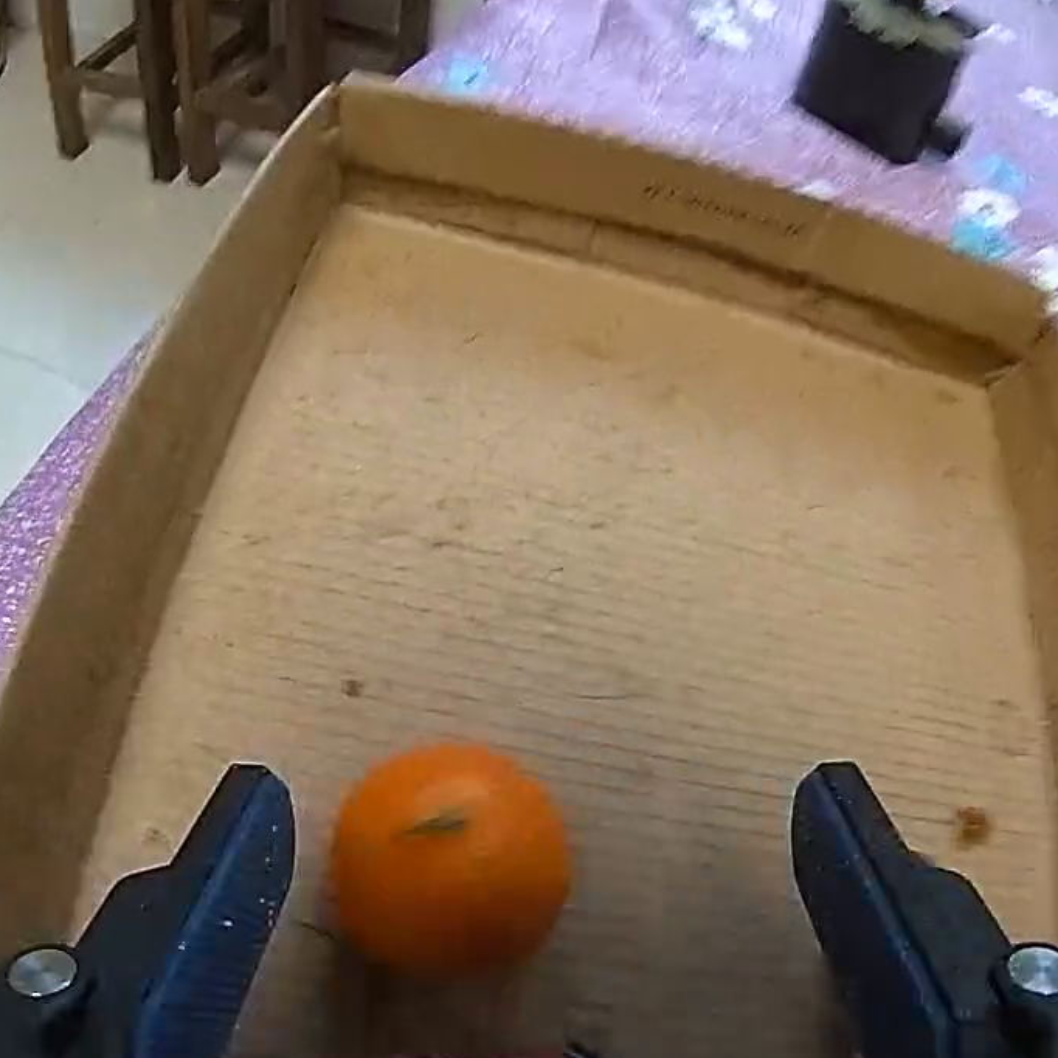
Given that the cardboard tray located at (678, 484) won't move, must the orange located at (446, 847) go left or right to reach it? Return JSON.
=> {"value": "right"}
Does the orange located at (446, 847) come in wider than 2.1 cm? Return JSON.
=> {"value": true}
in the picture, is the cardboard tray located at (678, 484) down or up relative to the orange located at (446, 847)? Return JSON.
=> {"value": "up"}
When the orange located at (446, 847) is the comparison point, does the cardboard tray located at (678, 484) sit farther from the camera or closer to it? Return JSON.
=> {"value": "farther"}
